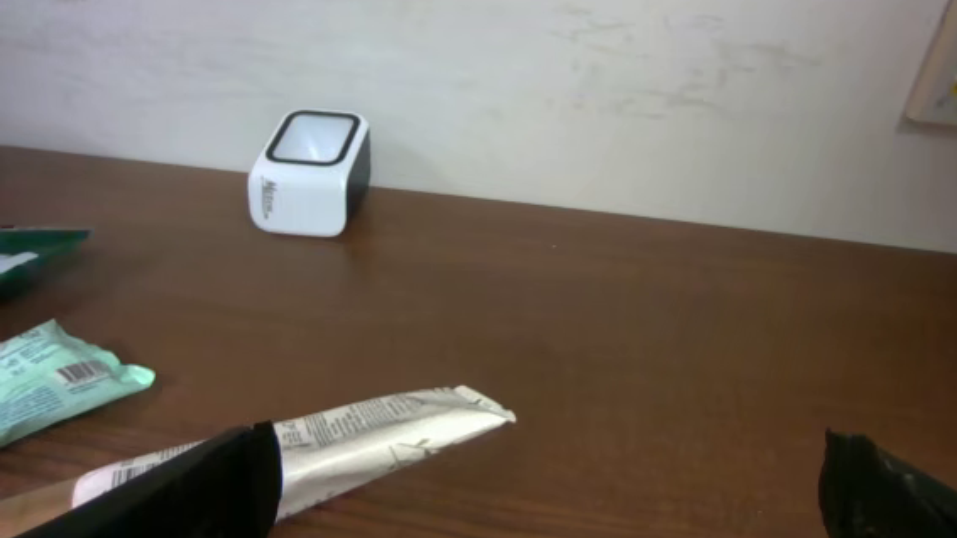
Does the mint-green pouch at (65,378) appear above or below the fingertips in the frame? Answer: above
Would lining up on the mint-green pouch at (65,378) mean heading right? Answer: no
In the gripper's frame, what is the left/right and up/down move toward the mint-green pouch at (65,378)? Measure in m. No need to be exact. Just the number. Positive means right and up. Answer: -0.26, -0.11
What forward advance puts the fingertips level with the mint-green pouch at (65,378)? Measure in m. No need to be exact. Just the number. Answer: 0.17
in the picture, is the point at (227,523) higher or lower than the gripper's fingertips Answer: lower
